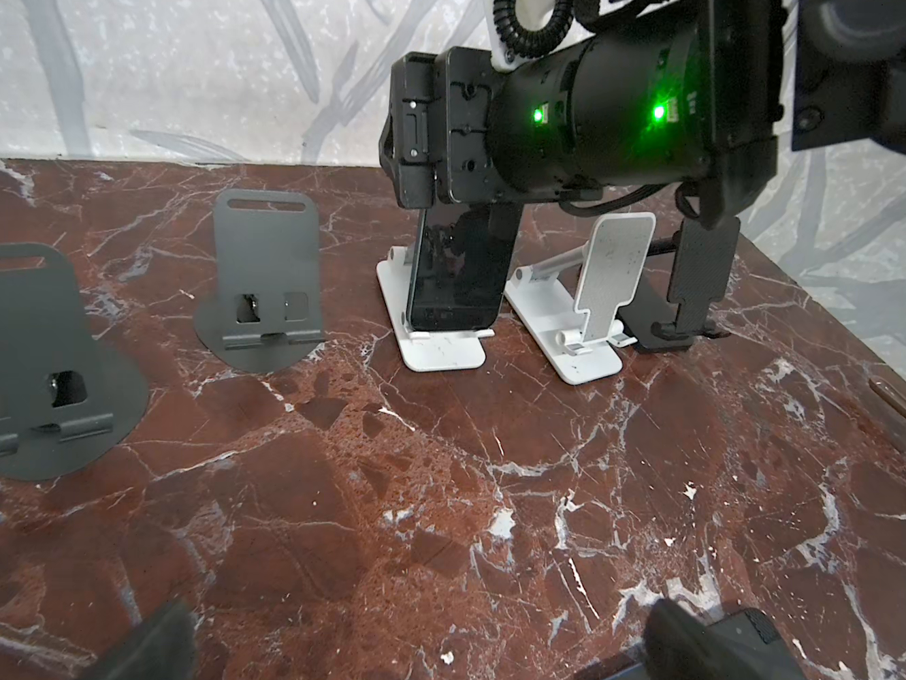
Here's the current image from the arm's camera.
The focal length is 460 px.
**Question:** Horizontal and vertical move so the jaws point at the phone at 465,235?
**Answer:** Right 2.9 cm, then up 2.5 cm.

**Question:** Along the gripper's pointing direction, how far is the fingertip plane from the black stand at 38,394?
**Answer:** 11.5 cm.

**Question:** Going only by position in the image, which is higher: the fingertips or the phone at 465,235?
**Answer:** The phone at 465,235.

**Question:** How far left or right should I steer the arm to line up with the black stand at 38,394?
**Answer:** Left 17.1 cm.

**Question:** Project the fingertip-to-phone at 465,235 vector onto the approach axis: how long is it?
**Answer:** 23.3 cm.

